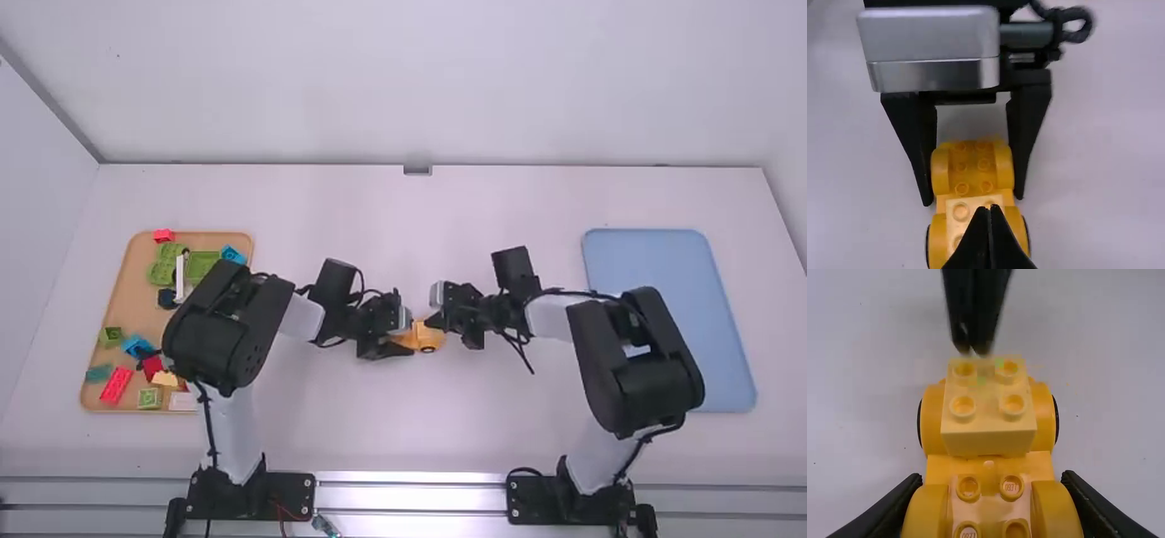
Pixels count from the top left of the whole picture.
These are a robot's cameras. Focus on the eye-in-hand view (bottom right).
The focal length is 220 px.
Input: What's the image-vertical offset of the black wheel near x=1057, y=419 from the gripper's line in the wrist camera?
Output: Shift 2.5 cm up to line up.
Input: depth from camera for the black wheel near x=1057, y=419
Output: I'd estimate 9.7 cm.
Input: In image terms, is the black wheel near x=1057, y=419 left of the end effector? Yes or no?
Output: no
